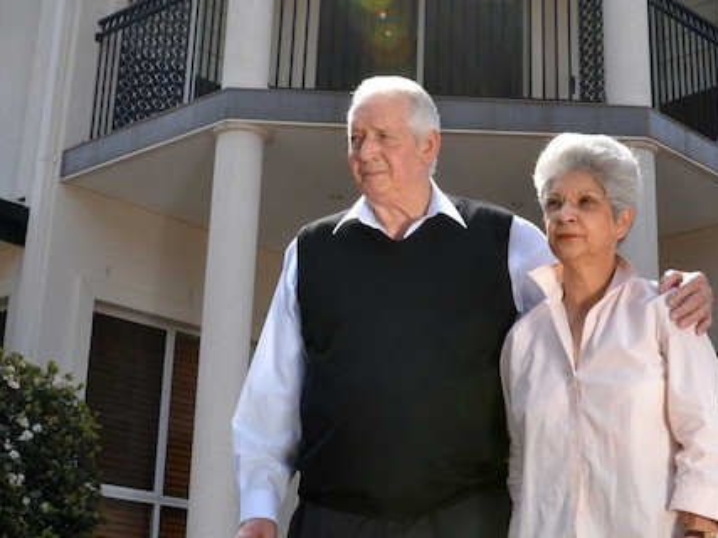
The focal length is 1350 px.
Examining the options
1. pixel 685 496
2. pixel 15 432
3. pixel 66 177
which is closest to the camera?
pixel 685 496

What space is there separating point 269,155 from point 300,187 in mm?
570

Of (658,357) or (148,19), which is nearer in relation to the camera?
(658,357)

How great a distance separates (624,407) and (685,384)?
0.44 feet

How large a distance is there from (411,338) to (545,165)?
1.63ft

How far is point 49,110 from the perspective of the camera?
390 inches

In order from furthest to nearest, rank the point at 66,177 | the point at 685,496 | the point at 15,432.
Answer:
the point at 66,177 → the point at 15,432 → the point at 685,496

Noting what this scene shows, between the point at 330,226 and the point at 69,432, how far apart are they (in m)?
5.05

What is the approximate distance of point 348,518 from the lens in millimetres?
2861

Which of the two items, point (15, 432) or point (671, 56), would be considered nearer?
point (15, 432)

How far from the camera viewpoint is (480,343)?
115 inches

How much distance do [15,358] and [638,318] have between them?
5844mm

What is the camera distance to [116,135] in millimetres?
9294

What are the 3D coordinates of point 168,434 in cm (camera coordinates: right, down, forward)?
(-137, 120, 999)

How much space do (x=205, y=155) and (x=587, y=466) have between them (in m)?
6.48

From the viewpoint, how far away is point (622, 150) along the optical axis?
9.71 feet

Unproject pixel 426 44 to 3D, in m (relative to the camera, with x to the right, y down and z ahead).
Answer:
(0.56, -1.86, 11.13)

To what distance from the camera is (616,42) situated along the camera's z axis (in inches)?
340

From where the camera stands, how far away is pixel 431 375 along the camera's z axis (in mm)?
2874

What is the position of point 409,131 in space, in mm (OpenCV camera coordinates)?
(116, -316, 3098)

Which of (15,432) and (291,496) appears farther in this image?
(291,496)

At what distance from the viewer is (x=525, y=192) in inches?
368

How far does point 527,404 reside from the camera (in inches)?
111
